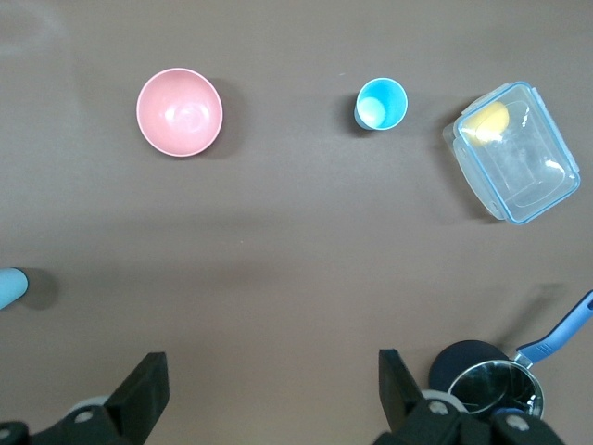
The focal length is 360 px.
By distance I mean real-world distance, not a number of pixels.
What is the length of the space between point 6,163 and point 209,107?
14.67 inches

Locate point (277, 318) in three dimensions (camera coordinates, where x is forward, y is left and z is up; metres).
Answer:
(0.663, 0.039, -0.175)

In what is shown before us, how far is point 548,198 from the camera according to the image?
0.584 meters

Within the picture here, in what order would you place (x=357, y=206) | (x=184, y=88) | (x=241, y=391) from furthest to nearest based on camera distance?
1. (x=241, y=391)
2. (x=357, y=206)
3. (x=184, y=88)

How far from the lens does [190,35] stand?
596 millimetres

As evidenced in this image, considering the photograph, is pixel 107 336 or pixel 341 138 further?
pixel 107 336

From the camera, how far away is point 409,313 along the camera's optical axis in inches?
26.28

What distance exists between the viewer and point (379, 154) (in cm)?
62.7

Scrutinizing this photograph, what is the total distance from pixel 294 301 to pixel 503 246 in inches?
15.66

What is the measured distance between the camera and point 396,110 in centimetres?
57.6

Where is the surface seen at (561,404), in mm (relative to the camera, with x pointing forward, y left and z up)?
(694, -514, -353)

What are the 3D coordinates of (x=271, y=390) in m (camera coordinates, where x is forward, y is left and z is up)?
(0.683, 0.053, -0.319)

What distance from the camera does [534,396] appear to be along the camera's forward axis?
620 millimetres

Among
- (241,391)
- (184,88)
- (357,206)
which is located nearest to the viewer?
(184,88)

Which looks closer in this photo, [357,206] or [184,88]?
[184,88]

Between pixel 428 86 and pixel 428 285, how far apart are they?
35.3cm

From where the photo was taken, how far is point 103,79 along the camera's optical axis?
60.2 cm

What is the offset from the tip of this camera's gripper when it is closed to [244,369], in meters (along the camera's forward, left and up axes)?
(0.512, 0.092, -0.216)

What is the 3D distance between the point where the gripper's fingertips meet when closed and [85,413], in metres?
0.080

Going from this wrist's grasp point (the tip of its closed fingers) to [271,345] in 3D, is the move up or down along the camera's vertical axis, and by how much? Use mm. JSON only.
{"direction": "down", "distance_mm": 168}

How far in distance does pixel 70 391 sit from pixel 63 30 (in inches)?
25.56

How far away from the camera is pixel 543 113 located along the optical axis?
22.08 inches

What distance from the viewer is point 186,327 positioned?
2.174ft

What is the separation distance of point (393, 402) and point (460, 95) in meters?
0.621

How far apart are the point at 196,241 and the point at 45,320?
0.321 m

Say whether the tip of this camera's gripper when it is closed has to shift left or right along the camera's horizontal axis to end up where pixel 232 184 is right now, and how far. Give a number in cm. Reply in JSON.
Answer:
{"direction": "left", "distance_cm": 10.6}
